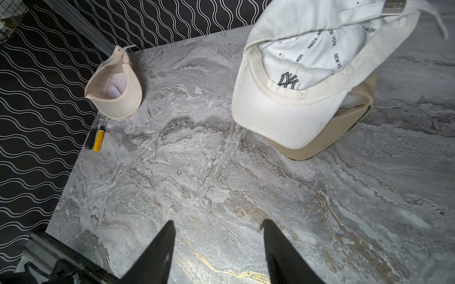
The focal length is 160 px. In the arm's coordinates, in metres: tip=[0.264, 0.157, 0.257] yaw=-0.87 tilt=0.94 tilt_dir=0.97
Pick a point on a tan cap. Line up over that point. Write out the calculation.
Tan cap: at (332, 133)
Going straight down, the gripper lands at: (264, 221)
Offset right in the picture ~ 0.125 m
Offset up in the picture ~ 0.120 m
Picture right, in the arm's axes = (cos(yaw), sin(yaw)) = (cos(-0.87), sin(-0.87)) = (0.645, -0.764)
Picture up, in the arm's axes = (-sin(yaw), cos(yaw)) = (0.764, 0.645)
Move = offset right * picture right + offset up * picture up = 0.125 * (0.645, -0.764) + 0.120 * (0.764, 0.645) = (0.172, -0.018) m
New position = tip + move = (0.264, 0.157) + (0.172, -0.018) = (0.436, 0.139) m
Length of the move = sqrt(0.172**2 + (-0.018)**2) = 0.173 m
Lined up already (within 0.02 m)? 0.173 >= 0.02, so no
